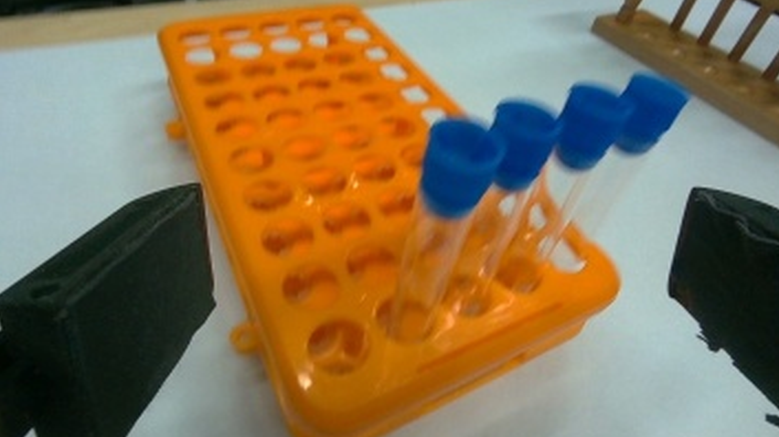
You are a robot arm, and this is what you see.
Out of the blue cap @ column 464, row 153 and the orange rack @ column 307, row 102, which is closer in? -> The blue cap is nearer the lens.
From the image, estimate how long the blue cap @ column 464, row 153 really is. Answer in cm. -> Looks like 2.1cm.
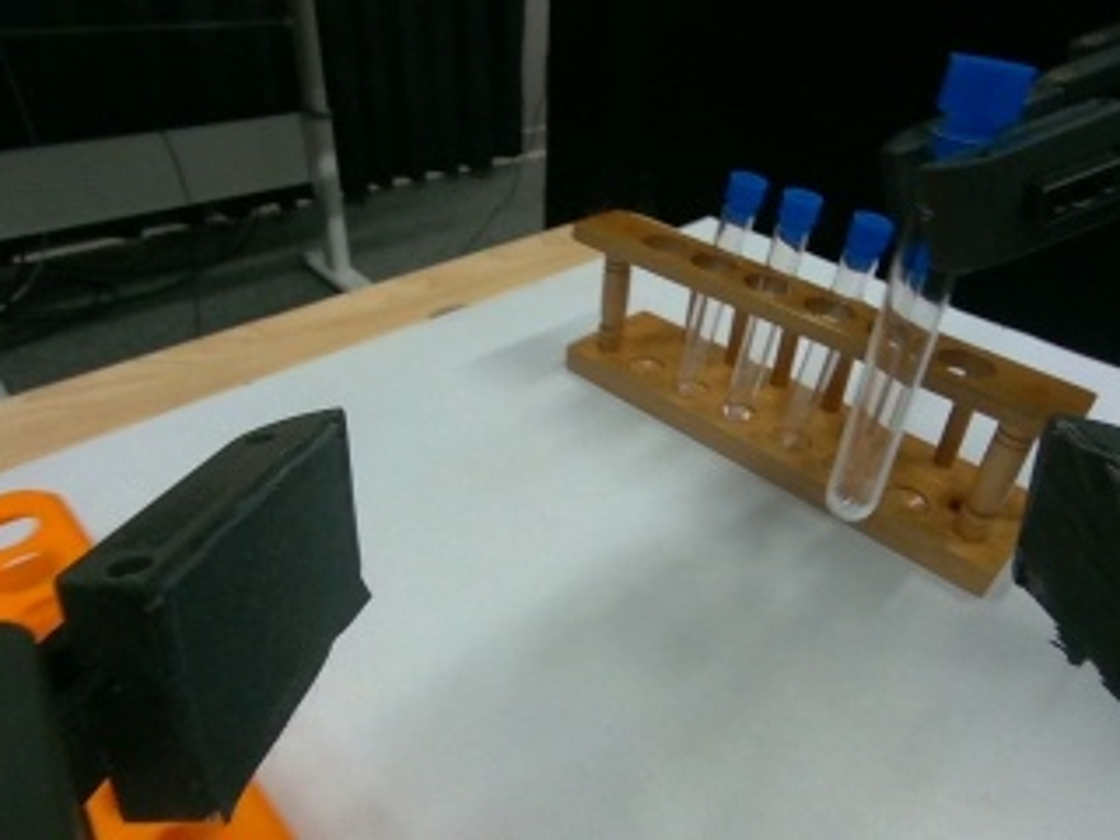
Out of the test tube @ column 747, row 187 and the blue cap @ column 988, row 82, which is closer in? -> The blue cap is nearer the lens.
